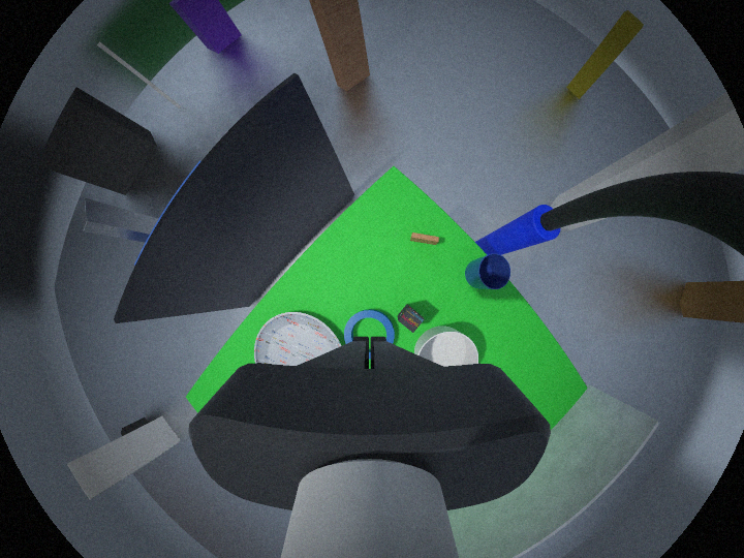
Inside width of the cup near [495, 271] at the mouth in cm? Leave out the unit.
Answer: 6.5
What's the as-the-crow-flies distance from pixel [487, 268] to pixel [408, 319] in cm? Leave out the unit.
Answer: 22.6
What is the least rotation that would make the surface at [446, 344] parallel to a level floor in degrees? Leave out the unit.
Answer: 0
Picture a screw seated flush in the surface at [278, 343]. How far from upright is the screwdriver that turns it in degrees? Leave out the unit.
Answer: 0
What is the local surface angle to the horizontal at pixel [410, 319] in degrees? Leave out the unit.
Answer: 0
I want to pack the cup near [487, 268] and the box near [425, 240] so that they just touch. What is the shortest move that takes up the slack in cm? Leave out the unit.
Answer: 8.5
